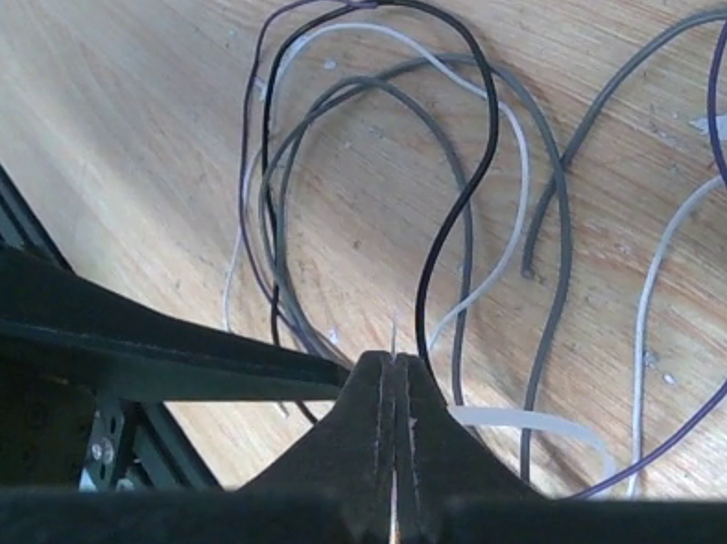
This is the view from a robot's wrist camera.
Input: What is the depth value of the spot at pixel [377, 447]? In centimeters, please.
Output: 9.3 centimetres
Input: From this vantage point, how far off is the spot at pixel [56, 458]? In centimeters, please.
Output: 18.5 centimetres
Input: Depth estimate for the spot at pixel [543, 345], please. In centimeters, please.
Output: 21.3 centimetres
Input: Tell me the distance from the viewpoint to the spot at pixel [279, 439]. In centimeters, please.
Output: 32.1 centimetres
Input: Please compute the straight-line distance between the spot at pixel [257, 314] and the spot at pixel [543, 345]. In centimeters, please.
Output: 15.4 centimetres
